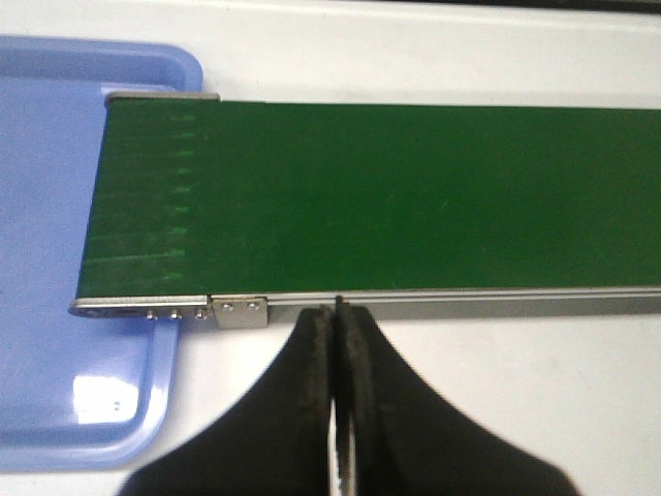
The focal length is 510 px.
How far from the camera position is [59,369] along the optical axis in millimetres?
335

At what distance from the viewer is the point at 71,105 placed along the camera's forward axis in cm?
42.2

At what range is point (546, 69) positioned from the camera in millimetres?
492

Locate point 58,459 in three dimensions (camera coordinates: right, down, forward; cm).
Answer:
(-15.8, 13.6, 29.5)

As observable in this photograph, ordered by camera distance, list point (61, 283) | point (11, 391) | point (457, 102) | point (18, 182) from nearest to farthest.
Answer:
1. point (11, 391)
2. point (61, 283)
3. point (18, 182)
4. point (457, 102)

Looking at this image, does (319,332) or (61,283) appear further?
(61,283)

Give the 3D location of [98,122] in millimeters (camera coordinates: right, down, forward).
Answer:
(-191, -84, 418)

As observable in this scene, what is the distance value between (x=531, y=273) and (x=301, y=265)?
0.15m

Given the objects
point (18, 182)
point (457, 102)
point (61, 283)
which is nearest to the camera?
point (61, 283)

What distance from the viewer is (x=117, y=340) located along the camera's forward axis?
1.137 feet

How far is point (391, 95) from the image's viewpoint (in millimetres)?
464

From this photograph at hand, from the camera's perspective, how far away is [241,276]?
0.31m

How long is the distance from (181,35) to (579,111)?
1.144 ft

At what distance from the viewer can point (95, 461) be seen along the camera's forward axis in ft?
0.98

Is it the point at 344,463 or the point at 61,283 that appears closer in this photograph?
the point at 344,463

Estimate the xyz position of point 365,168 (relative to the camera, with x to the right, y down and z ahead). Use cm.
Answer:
(2.4, -3.9, 35.5)

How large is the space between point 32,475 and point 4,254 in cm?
15.1

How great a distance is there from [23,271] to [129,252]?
108mm

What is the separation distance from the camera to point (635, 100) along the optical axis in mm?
488

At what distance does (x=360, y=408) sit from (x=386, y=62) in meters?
0.45

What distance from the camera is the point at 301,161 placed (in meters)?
0.35

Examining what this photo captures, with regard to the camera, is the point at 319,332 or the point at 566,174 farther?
the point at 566,174

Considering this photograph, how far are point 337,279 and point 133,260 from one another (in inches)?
4.89
